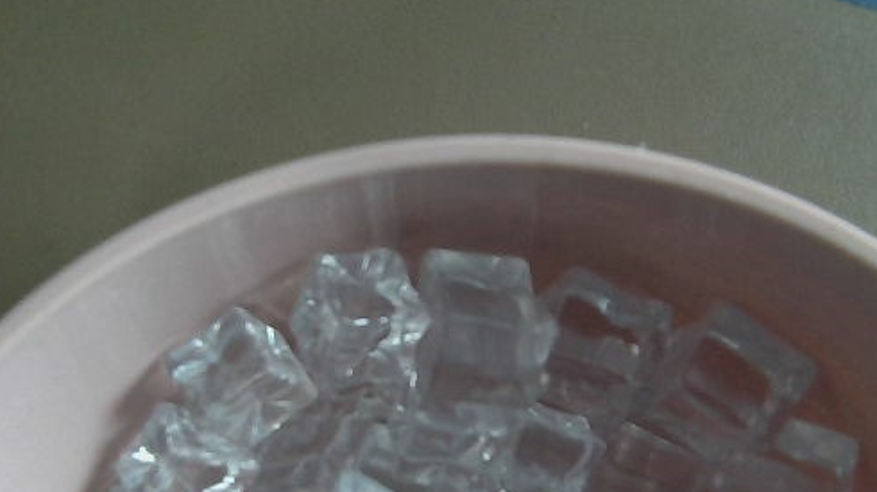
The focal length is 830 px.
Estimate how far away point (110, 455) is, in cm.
15.9
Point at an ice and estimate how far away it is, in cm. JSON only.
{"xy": [238, 374], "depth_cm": 15.3}
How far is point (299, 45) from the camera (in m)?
0.198
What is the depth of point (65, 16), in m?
0.198
